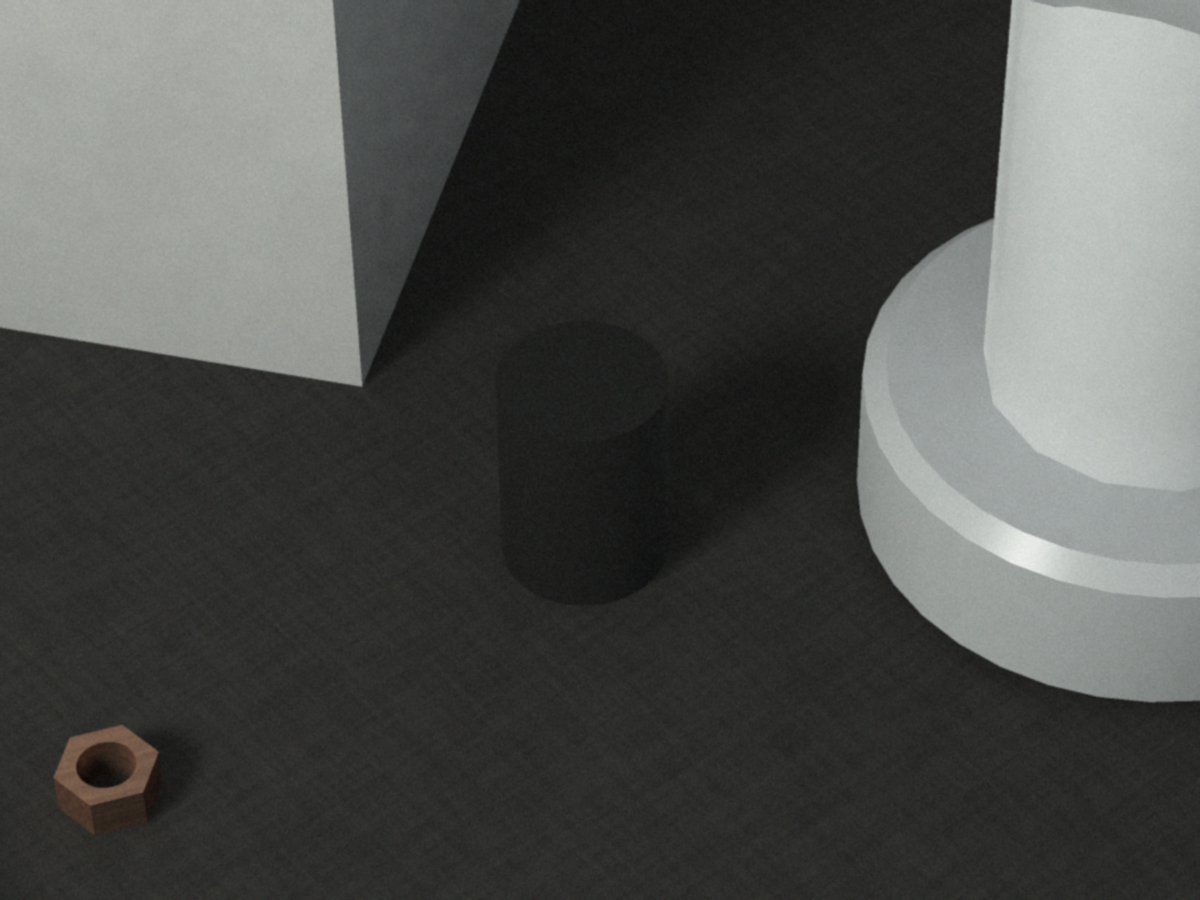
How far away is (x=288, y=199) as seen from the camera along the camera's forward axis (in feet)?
2.350

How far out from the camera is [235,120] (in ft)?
2.315

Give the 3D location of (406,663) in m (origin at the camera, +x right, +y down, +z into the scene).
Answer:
(-0.035, 0.038, 0.697)

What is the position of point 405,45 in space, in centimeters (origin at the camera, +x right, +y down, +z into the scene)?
(-3.7, -7.7, 73.7)

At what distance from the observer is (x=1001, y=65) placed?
812mm

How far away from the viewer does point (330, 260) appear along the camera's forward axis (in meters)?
0.725

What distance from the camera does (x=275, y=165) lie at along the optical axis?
711 millimetres

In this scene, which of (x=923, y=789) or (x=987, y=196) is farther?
(x=987, y=196)

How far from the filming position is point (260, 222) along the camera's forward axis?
722mm

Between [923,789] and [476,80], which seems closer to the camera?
[923,789]

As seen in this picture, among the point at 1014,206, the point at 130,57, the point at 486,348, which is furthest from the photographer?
the point at 486,348

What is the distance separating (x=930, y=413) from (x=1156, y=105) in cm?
9.3

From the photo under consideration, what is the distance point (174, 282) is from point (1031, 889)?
0.668ft

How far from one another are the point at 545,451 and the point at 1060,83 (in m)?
0.115

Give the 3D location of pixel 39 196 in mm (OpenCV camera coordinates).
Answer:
(-105, -48, 731)

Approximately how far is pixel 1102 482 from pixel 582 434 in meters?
0.091

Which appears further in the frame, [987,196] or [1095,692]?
[987,196]

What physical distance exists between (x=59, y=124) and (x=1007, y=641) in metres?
0.198

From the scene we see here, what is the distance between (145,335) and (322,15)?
0.314 ft

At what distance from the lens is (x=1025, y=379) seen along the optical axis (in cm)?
67.7

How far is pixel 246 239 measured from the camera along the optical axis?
0.726 metres

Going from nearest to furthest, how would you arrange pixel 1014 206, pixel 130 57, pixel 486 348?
pixel 1014 206 → pixel 130 57 → pixel 486 348

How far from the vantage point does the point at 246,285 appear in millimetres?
735
